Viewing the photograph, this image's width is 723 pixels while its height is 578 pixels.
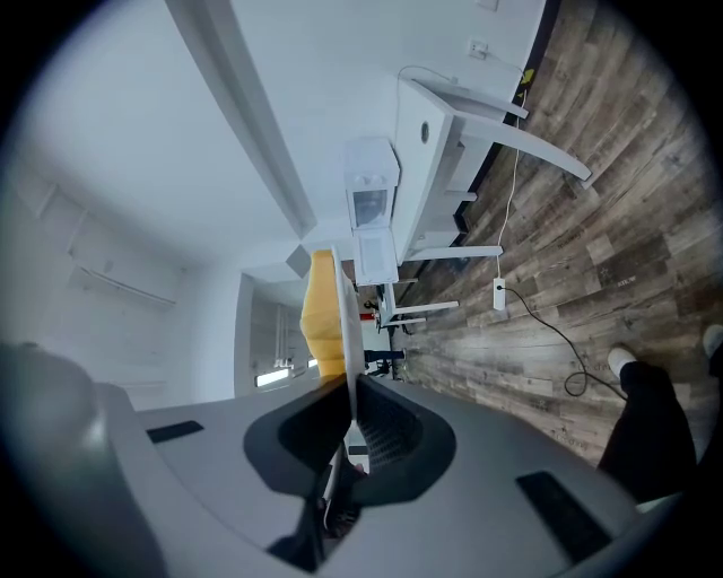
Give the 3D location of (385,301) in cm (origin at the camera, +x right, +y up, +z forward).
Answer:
(25.3, -13.7, 176.5)

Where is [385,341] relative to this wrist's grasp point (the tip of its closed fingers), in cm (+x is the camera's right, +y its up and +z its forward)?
(71.0, -147.5, 469.8)

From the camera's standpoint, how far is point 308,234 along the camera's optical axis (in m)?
1.423

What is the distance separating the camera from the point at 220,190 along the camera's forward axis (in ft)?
2.555

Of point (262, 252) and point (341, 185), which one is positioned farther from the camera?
point (262, 252)

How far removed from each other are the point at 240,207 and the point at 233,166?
32.8 centimetres

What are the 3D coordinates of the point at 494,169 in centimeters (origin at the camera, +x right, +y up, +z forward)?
(93.6, 84.2, 87.6)

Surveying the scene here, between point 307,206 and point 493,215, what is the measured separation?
55.58 inches

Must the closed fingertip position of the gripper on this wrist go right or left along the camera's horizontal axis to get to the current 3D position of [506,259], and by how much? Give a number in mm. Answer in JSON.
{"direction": "right", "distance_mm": 1000}

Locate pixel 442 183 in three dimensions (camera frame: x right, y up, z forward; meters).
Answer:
(0.278, 0.364, 0.502)

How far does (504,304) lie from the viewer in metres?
1.009

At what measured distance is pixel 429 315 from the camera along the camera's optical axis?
247.1cm

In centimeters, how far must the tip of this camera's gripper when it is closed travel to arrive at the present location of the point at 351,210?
92.7

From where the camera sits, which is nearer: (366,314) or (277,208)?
(277,208)

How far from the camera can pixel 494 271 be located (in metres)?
1.095

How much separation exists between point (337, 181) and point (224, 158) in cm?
70.2

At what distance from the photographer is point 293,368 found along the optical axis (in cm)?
370.8

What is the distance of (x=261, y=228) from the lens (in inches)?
46.97

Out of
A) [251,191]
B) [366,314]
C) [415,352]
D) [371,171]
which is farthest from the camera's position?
[366,314]

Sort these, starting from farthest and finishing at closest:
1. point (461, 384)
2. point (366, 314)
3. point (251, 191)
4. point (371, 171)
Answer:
point (366, 314) → point (461, 384) → point (251, 191) → point (371, 171)

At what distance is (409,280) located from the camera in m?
2.896

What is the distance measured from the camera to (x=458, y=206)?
4.218ft

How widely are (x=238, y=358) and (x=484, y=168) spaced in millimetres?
2519

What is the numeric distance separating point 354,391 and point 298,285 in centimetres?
258.6

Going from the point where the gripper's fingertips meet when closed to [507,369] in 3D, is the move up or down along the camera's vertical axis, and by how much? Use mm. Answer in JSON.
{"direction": "down", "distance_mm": 541}

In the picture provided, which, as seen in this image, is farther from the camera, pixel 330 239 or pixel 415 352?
pixel 415 352

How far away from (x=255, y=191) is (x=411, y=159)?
2.951 ft
